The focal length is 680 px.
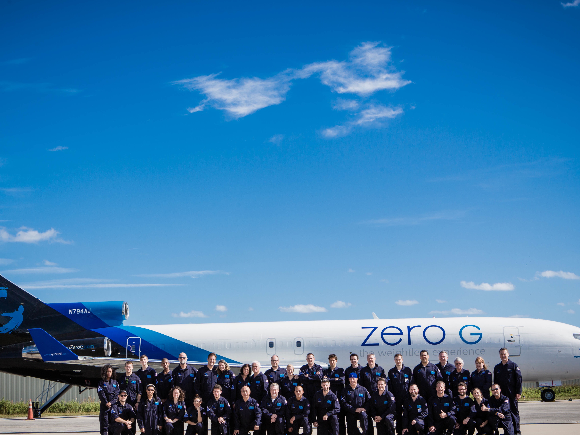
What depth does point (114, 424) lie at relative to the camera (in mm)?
15108

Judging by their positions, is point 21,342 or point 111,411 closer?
point 111,411

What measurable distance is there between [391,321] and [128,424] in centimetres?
1360

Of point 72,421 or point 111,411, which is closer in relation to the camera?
point 111,411

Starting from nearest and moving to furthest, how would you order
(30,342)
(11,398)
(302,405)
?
(302,405) < (30,342) < (11,398)

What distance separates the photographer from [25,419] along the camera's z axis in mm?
29253

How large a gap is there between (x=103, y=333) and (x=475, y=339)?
1454cm

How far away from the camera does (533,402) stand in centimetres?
3080

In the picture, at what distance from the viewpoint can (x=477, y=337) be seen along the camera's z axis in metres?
25.6

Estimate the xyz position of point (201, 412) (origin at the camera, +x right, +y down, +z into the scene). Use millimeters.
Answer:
(-2021, 4461, 15423)

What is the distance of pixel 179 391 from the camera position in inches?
597

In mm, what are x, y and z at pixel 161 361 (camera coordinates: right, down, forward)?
(-3689, 4146, 19403)

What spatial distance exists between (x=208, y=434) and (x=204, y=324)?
36.2ft

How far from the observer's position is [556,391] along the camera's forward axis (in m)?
37.9

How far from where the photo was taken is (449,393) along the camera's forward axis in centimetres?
1480

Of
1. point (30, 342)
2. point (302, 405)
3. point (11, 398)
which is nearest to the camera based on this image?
point (302, 405)

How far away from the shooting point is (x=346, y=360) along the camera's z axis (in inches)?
1033

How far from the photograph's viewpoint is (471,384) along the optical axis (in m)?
15.5

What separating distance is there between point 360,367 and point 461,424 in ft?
9.33

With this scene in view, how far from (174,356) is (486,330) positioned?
12.2 metres

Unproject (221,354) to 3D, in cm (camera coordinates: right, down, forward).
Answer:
(-277, 550, 2718)

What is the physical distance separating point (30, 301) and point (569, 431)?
20.8 metres

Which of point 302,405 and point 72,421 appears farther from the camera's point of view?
point 72,421
